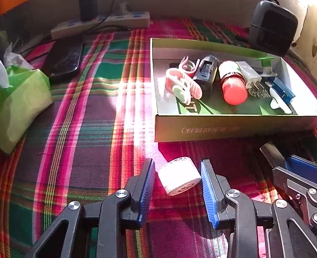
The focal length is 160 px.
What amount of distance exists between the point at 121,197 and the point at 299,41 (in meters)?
0.69

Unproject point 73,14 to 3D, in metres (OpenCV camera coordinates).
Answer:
(-0.262, -0.326, 0.334)

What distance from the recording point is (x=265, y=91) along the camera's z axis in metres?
0.20

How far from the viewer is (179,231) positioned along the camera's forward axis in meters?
0.10

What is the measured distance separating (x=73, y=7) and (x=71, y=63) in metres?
0.30

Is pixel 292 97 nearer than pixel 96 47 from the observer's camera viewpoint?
Yes

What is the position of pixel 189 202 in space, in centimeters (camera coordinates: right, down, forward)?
(2.2, 5.6, 11.3)

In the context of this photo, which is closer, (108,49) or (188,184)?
(188,184)

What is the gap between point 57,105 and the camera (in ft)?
0.55

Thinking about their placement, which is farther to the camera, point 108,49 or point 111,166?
point 108,49

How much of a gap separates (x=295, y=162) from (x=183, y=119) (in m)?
0.12

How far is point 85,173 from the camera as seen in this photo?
12.3cm

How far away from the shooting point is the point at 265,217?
0.189 ft

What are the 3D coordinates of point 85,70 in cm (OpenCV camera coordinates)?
(-10.8, -8.2, 20.5)

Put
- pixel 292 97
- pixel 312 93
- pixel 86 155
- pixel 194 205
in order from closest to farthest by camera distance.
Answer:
1. pixel 194 205
2. pixel 86 155
3. pixel 292 97
4. pixel 312 93

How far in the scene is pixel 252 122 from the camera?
12.5 centimetres

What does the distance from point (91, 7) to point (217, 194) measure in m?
0.42

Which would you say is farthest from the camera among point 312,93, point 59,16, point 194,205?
point 59,16

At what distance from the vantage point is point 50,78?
0.19m

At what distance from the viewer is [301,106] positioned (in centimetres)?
18.1

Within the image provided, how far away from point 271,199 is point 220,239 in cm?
6.1

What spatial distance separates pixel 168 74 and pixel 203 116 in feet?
0.25

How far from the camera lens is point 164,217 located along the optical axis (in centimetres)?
10.6
